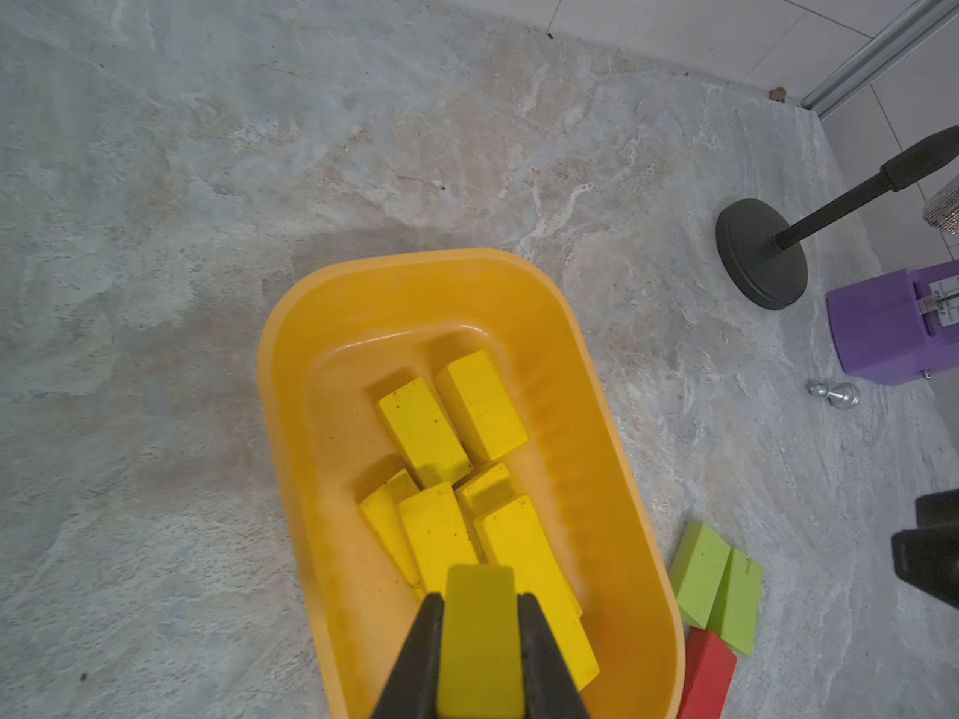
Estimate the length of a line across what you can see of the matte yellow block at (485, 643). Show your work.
Actual size ≈ 1.3 cm
Endpoints: (442, 642), (520, 644)
Size in pixels = √((520 - 442)² + (644 - 642)²) = 78 px
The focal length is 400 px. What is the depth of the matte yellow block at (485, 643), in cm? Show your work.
Depth = focal length · actual size / size in pixels = 400 · 1.3 / 78 = 6.7 cm
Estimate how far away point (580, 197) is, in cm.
34.2
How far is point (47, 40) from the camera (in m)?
0.22
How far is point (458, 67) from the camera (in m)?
0.33
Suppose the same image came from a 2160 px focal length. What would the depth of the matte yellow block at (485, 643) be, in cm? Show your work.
Depth = focal length · actual size / size in pixels = 2160 · 1.3 / 78 = 36.0 cm
